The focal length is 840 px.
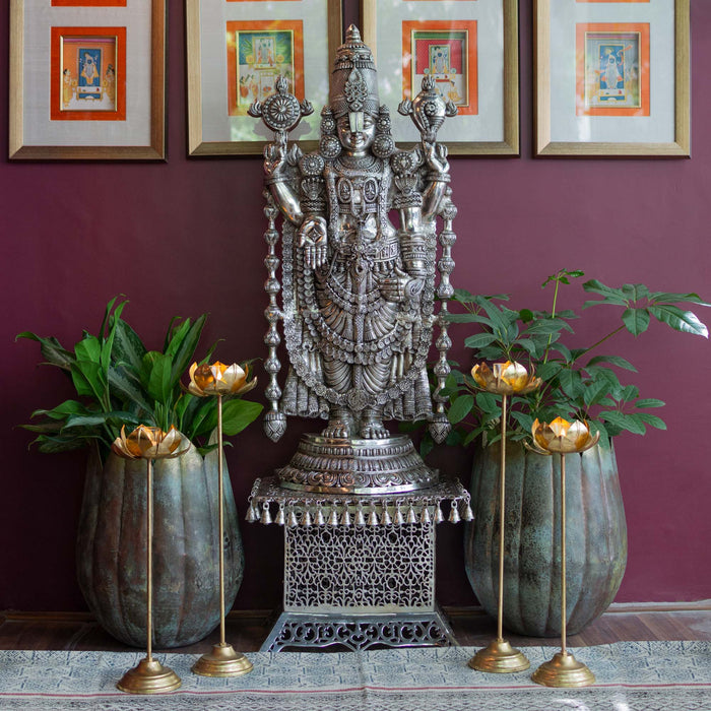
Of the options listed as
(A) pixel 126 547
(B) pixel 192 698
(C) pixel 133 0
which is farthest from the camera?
(C) pixel 133 0

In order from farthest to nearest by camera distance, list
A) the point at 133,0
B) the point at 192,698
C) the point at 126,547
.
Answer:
the point at 133,0, the point at 126,547, the point at 192,698

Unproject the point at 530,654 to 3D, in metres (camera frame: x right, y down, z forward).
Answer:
(0.45, 0.77, 2.18)

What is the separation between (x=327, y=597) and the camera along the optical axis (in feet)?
7.82

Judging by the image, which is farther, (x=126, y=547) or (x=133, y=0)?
(x=133, y=0)

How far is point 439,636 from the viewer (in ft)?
7.88

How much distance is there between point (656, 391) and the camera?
110 inches

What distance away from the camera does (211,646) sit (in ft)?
7.97

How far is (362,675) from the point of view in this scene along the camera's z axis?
81.2 inches

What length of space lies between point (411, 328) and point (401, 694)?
1.05 m

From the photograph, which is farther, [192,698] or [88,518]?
[88,518]

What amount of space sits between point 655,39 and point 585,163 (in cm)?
46

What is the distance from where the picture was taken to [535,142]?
2742 mm

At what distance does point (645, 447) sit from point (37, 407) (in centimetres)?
199

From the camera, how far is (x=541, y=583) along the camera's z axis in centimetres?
235

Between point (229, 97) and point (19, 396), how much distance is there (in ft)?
3.88

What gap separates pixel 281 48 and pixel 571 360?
4.45 ft

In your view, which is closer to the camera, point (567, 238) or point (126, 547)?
point (126, 547)

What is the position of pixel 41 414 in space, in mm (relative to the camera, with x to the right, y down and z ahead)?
(-967, 183, 2598)

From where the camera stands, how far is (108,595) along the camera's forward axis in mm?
2309

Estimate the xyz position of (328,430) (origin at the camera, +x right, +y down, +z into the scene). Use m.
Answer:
(-0.08, 0.22, 2.52)

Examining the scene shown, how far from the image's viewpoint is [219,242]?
2756 mm

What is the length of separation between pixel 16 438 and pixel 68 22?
1.35 m
